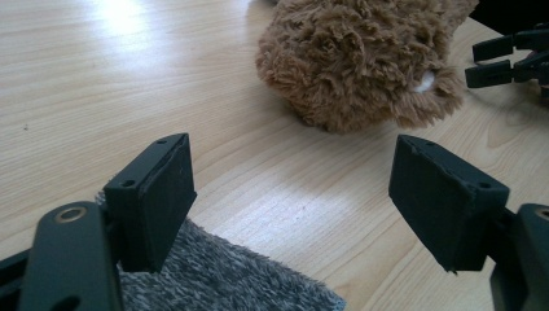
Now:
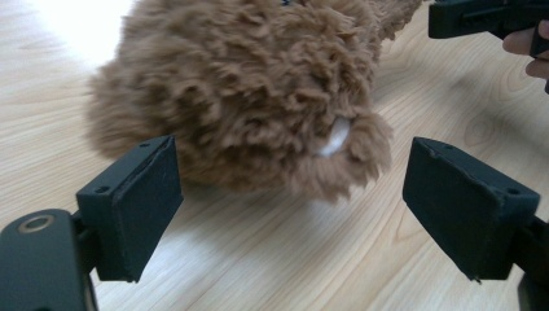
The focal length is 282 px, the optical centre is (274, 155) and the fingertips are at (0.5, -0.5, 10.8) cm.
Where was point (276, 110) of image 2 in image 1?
[395, 55]
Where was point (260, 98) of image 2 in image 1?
[387, 45]
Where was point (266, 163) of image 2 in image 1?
[379, 95]
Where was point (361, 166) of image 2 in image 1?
[445, 99]
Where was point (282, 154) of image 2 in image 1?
[393, 87]
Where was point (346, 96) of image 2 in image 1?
[435, 53]
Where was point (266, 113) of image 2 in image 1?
[388, 56]
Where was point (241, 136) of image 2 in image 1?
[371, 70]
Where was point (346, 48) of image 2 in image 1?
[440, 19]
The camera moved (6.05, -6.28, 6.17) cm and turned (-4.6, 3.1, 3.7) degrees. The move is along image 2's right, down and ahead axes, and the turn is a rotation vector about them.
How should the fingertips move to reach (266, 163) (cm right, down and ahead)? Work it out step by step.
Same point in image 1: (379, 95)
Lens distortion: small
With the camera's turn undone = (379, 95) rotated by (4.6, -3.1, -3.7) degrees = (359, 66)
Disparity in y = 66 − 163 = -97 px
Pixels from centre = 66 − 155 = -89 px
Depth = (focal length × move down − pixels from centre × move ahead) ÷ disparity = (282 × (-6.28) − (-89) × 6.17) ÷ (-97) = (-1770.96 − (-549.13)) ÷ (-97) = -1221.83 ÷ (-97) = 12.6 cm
Right of the camera = (x − centre x) × depth ÷ focal length = (266 − 274) × 12.6 ÷ 282 = -0.4 cm
Down from the camera = (y − centre y) × depth ÷ focal length = (163 − 155) × 12.6 ÷ 282 = 0.4 cm
From the fingertips = (right, down, depth) − fingertips = (-0.4, 0.4, 12.6) − (0.5, -0.5, 10.8) = (-0.9, 0.9, 1.8) cm
Between the fingers? maybe
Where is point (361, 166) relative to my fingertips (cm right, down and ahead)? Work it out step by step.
Same point in image 1: (445, 99)
Lens distortion: small
With the camera's turn undone = (445, 99) rotated by (4.6, -3.1, -3.7) degrees = (423, 67)
Disparity in y = 67 − 166 = -99 px
Pixels from centre = 67 − 155 = -88 px
Depth = (focal length × move down − pixels from centre × move ahead) ÷ disparity = (282 × (-6.28) − (-88) × 6.17) ÷ (-99) = (-1770.96 − (-542.96)) ÷ (-99) = -1228 ÷ (-99) = 12.4 cm
Right of the camera = (x − centre x) × depth ÷ focal length = (361 − 274) × 12.4 ÷ 282 = 3.8 cm
Down from the camera = (y − centre y) × depth ÷ focal length = (166 − 155) × 12.4 ÷ 282 = 0.5 cm
From the fingertips = (right, down, depth) − fingertips = (3.8, 0.5, 12.4) − (0.5, -0.5, 10.8) = (3.3, 1.0, 1.6) cm
Between the fingers? maybe
